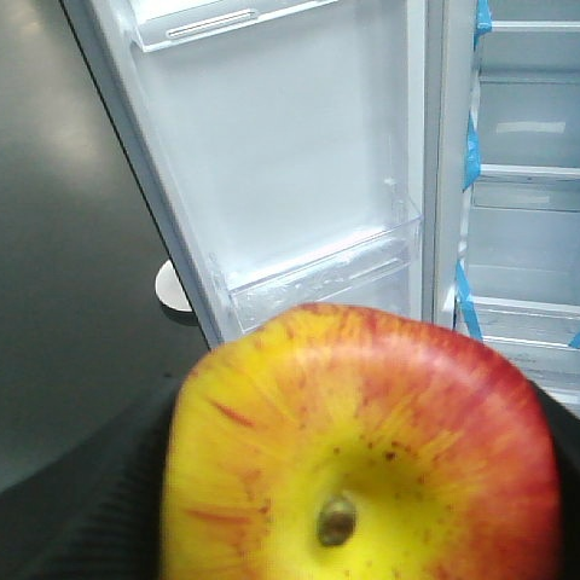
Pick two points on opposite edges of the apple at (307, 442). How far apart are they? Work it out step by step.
Actual span ≈ 5.7 cm
Edge pixels: (169, 442), (551, 442)
Span in pixels = 551 - 169 = 382 px
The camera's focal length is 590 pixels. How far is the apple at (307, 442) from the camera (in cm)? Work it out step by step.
Depth = focal length * actual span / span in pixels = 590 * 5.7 / 382 = 8.8 cm
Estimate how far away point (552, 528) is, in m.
0.085
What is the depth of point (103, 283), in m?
1.849
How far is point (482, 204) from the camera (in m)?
1.424
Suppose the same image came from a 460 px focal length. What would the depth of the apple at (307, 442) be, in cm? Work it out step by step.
Depth = focal length * actual span / span in pixels = 460 * 5.7 / 382 = 6.9 cm
